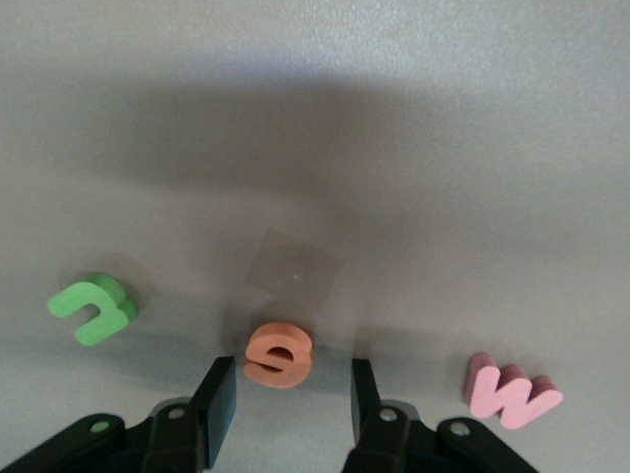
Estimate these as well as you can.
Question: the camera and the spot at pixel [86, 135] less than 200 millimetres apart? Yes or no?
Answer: Yes.

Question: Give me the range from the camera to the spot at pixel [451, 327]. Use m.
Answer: About 0.151 metres.

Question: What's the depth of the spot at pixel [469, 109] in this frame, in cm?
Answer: About 12.2 centimetres.

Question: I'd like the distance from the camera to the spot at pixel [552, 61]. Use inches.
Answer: About 4.6 inches.

